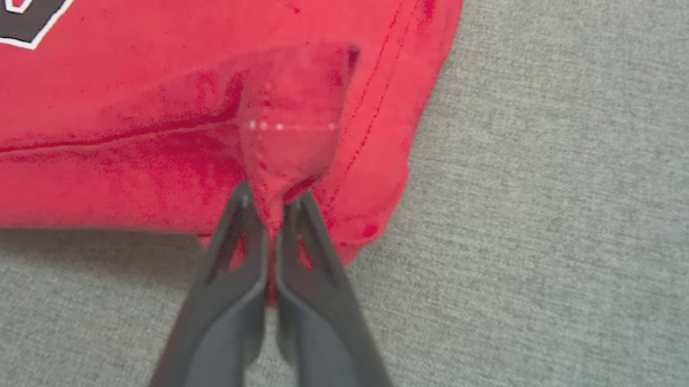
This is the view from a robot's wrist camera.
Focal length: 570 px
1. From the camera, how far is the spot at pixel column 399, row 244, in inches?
Roughly 6.7 in from the viewpoint.
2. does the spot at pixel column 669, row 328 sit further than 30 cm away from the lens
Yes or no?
No
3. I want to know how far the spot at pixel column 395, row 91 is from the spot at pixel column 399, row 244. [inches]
That's roughly 1.9 in.
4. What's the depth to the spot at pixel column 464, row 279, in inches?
Roughly 6.5 in from the viewpoint.
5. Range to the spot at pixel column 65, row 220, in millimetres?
150 mm from the camera.
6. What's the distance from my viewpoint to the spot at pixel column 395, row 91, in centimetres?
It's roughly 17.8 cm from the lens.
